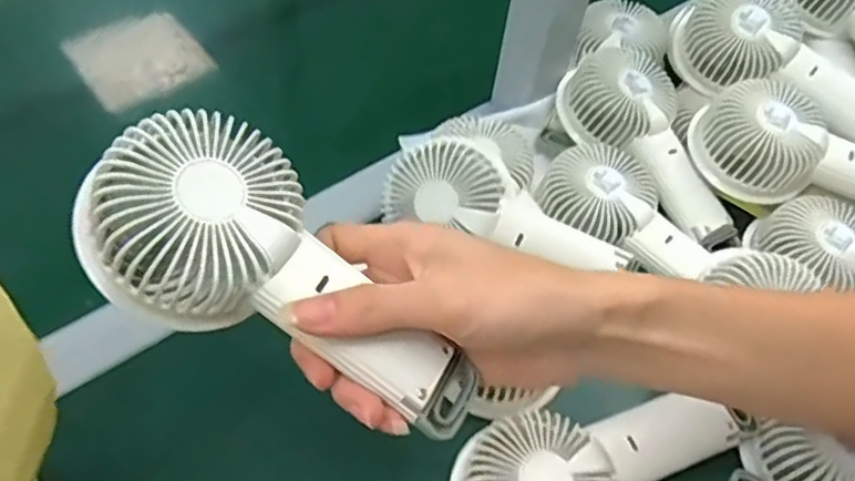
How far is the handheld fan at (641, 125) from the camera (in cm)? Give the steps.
Opposite edges: (558, 87), (737, 237)
True size ≈ 17.6 cm
Size in the image = √((737 - 558)² + (237 - 87)²) = 234 px
Focal length ≈ 670 px
Depth = focal length · true size / size in the image = 670 · 17.6 / 234 = 50.4 cm
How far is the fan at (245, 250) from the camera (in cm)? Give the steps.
Opposite edges: (75, 203), (477, 375)
True size ≈ 18.3 cm
Size in the image = √((477 - 75)² + (375 - 203)²) = 437 px
Depth = focal length · true size / size in the image = 670 · 18.3 / 437 = 28.1 cm
